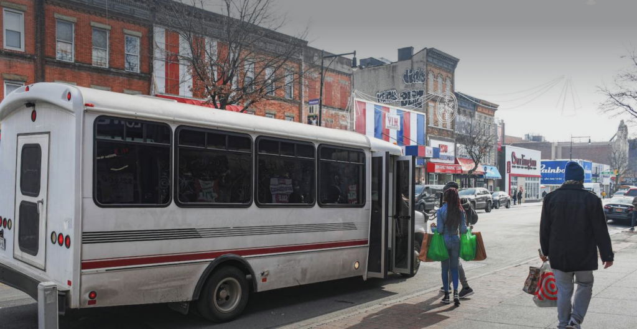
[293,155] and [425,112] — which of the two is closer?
[293,155]

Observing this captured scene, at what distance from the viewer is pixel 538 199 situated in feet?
214

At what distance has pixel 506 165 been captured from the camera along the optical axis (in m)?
59.0

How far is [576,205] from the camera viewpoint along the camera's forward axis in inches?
202

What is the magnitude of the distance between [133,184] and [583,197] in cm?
477

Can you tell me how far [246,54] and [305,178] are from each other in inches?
641

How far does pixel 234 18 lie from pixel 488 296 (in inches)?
610

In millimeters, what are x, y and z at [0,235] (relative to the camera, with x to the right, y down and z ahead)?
(-4125, 919, 6551)

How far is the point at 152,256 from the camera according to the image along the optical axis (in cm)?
571

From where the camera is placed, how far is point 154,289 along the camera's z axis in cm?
575

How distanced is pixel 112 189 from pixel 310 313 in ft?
10.6

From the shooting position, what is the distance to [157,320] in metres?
6.49

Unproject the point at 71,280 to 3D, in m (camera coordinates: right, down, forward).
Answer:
(-2.53, 1.18, 5.16)

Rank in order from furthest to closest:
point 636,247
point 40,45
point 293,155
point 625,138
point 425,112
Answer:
point 425,112
point 625,138
point 40,45
point 636,247
point 293,155

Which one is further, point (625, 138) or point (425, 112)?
point (425, 112)

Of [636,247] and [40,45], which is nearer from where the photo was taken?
[636,247]

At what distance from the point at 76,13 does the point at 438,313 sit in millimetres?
22087

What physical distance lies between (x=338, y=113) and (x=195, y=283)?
30.4 metres

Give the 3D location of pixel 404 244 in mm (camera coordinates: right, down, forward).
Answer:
(1517, 1423, 8961)

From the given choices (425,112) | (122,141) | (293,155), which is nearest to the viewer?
(122,141)

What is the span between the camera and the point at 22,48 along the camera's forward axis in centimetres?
2136

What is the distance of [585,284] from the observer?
200 inches

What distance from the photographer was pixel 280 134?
7148 millimetres
